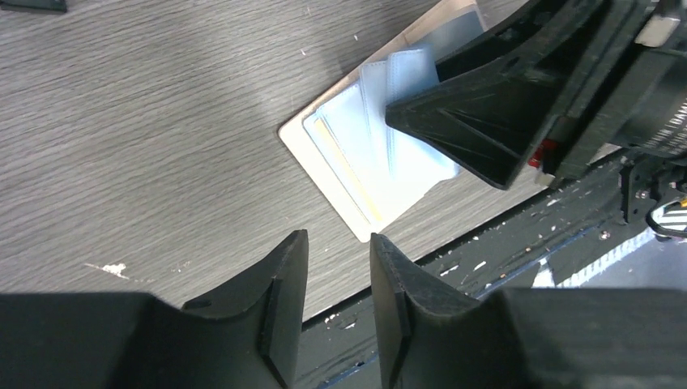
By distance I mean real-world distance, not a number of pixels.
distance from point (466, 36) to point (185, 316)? approx. 249 mm
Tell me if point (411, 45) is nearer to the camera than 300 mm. yes
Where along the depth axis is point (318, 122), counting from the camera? approx. 216 mm
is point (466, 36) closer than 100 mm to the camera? no
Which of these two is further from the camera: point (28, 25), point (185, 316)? point (28, 25)
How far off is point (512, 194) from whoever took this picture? approx. 302 mm
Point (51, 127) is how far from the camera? approx. 170 mm
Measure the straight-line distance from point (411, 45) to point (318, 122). approx. 78 mm
